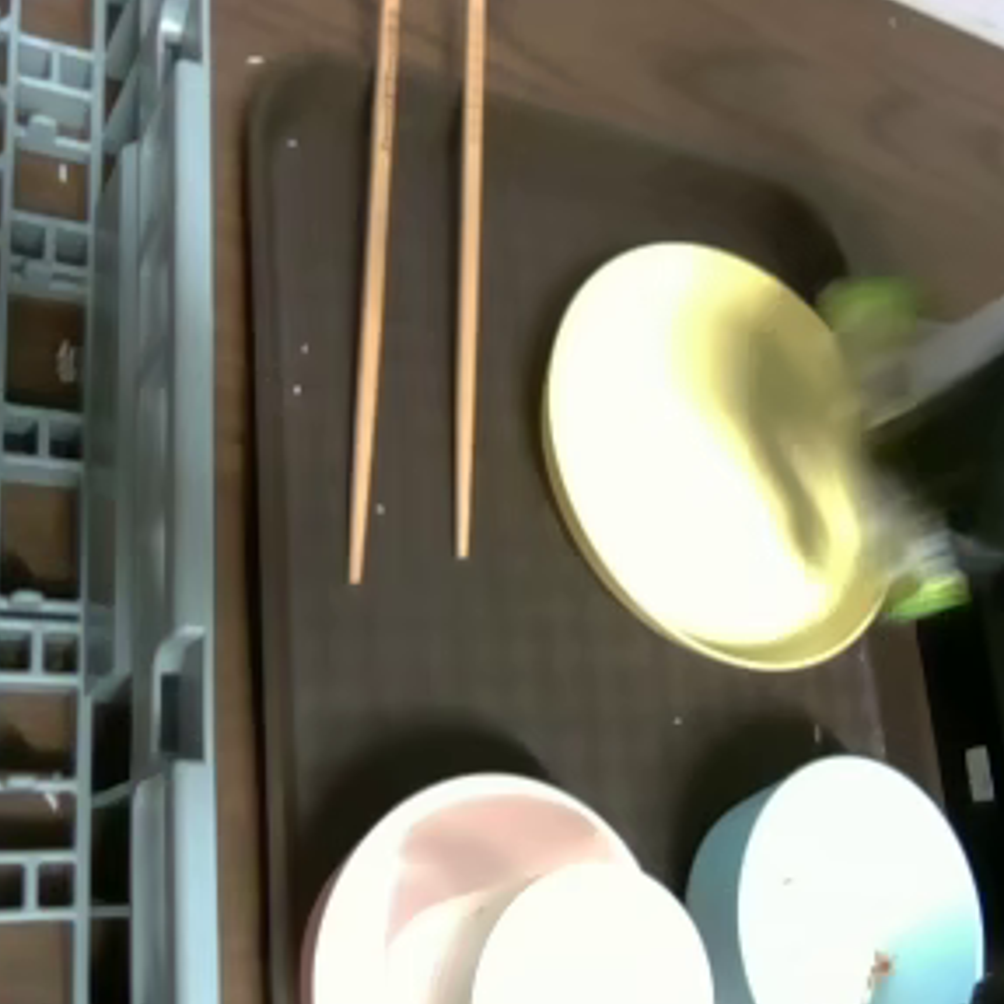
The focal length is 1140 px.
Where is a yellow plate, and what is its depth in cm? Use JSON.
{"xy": [704, 463], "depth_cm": 48.2}
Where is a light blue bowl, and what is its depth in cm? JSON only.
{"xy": [844, 823], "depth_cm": 43.9}
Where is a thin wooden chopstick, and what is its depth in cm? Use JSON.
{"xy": [386, 68], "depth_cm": 44.9}
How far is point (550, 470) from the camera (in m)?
0.440
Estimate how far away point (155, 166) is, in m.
0.314
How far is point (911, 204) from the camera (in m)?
0.600
